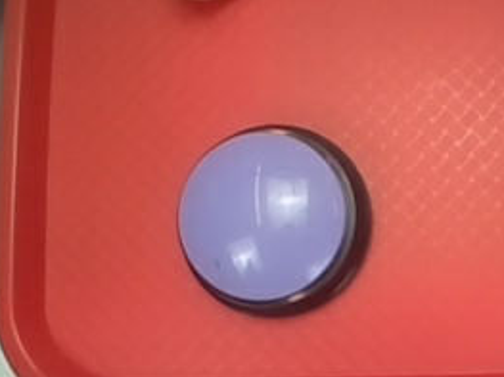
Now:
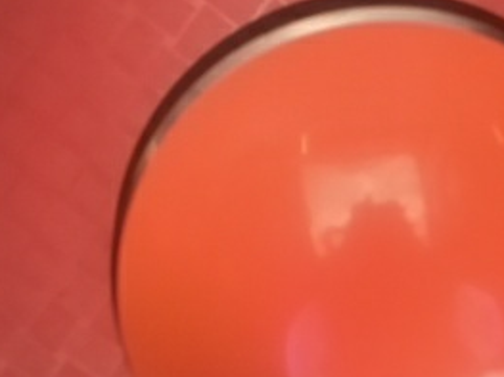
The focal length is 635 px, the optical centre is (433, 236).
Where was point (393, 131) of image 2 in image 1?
out of view
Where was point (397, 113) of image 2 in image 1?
out of view
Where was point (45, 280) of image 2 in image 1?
out of view
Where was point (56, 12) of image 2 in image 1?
out of view
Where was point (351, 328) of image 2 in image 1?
out of view
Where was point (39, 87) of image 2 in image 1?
out of view
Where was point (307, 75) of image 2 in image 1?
out of view
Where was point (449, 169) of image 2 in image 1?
out of view
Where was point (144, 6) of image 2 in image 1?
out of view
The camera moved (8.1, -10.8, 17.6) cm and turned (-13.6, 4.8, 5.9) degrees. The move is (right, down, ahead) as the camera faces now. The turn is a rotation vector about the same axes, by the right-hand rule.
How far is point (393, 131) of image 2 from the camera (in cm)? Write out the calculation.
In image 1: out of view, so can't triangulate
Depth ≈ 7.9 cm
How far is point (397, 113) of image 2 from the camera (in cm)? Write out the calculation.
In image 1: out of view, so can't triangulate
Depth ≈ 7.9 cm
